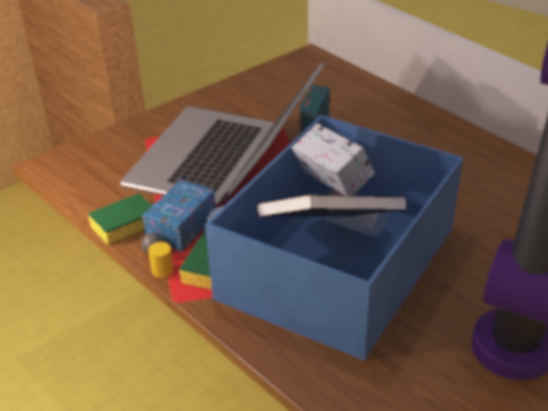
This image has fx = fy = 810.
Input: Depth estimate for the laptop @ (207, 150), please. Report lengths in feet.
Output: 5.9
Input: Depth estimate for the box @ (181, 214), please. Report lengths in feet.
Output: 5.0
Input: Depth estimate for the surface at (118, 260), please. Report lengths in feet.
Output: 5.1
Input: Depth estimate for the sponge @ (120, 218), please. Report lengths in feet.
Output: 5.2
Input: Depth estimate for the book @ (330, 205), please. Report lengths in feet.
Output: 4.3
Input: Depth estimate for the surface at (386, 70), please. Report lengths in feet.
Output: 6.7
